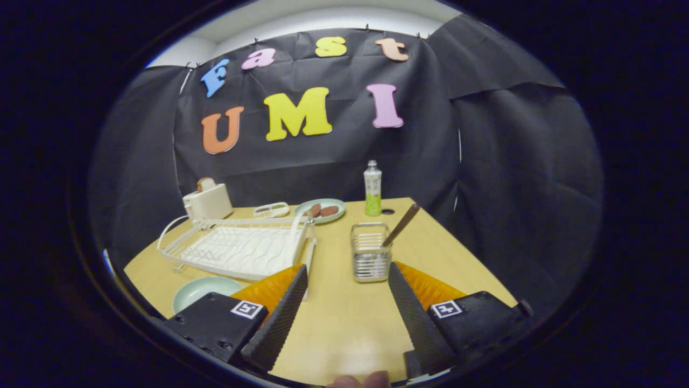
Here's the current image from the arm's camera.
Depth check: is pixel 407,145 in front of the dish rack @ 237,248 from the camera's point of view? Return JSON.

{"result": false}

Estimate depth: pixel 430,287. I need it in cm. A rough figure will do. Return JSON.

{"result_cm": 9}

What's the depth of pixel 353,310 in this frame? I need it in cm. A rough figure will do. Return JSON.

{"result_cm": 23}

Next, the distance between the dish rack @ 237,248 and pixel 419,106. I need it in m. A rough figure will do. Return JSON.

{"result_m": 1.11}

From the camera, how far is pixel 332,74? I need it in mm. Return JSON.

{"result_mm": 716}

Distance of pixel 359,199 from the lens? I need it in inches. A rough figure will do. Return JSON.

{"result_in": 36}

